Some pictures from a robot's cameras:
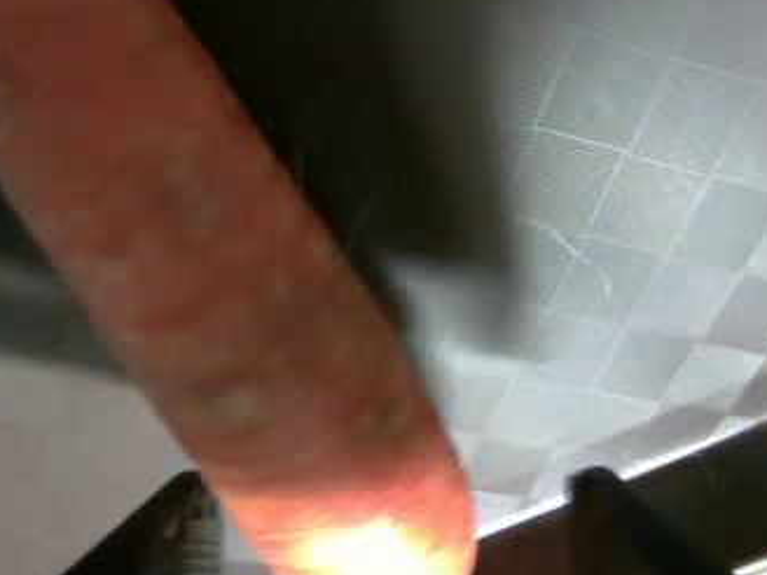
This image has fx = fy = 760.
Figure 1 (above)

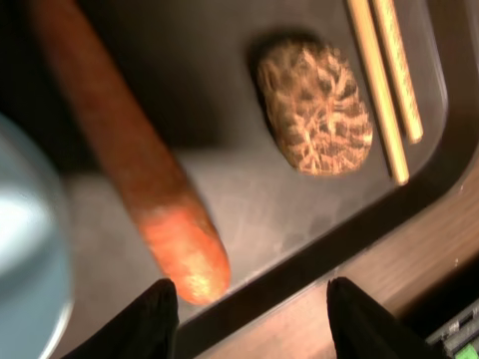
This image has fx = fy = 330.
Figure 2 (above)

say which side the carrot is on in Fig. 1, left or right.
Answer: Left
